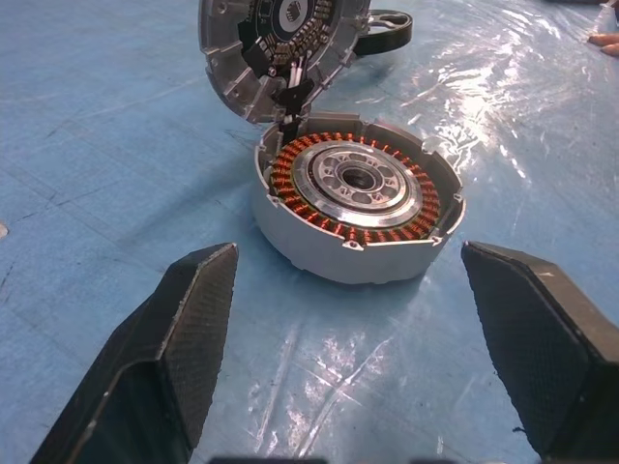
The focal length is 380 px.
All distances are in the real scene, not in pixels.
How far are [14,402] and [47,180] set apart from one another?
0.104 meters

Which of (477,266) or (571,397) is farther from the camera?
(477,266)

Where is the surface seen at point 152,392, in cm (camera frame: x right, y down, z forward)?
(-2.6, 2.6, 6.1)

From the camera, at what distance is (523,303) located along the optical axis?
7.5 centimetres

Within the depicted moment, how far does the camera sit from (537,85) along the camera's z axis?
380 millimetres

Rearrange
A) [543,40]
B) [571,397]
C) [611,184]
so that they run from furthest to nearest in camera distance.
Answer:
[543,40], [611,184], [571,397]

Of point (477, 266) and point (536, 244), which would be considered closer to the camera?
point (477, 266)

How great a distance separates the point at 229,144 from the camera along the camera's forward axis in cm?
21.8

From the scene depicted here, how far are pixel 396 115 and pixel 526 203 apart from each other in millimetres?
108

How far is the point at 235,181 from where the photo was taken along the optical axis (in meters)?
0.197

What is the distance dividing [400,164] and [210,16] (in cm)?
10.4

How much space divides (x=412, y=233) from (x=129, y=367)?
0.120 meters

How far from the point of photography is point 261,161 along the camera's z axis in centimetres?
16.3

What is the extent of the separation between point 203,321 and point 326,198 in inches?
3.45

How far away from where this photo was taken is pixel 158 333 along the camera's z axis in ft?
0.207

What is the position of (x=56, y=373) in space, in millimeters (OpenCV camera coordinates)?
(-80, 45, 119)

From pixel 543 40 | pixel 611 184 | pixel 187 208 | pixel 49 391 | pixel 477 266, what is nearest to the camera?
pixel 477 266

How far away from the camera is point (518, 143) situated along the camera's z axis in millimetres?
285

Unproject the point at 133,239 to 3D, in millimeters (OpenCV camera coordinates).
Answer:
(-74, 2, 159)

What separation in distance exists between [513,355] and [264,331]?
8.9cm

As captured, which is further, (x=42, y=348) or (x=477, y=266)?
(x=42, y=348)

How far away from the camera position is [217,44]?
0.428ft

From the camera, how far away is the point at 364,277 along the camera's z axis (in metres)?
0.149
